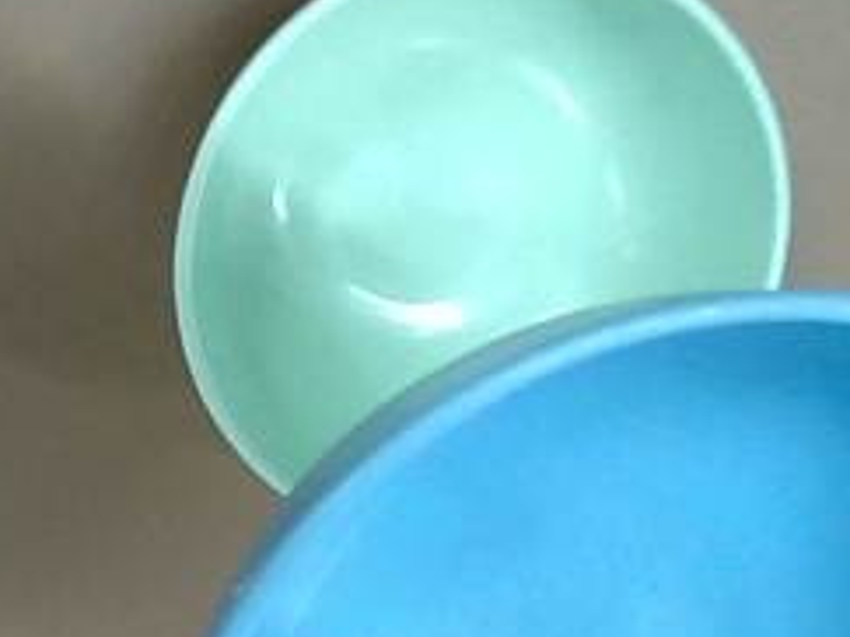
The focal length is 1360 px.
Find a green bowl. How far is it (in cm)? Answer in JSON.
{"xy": [505, 134], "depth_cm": 31.5}
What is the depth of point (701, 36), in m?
0.27
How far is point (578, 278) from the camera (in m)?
0.33
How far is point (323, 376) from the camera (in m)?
0.32
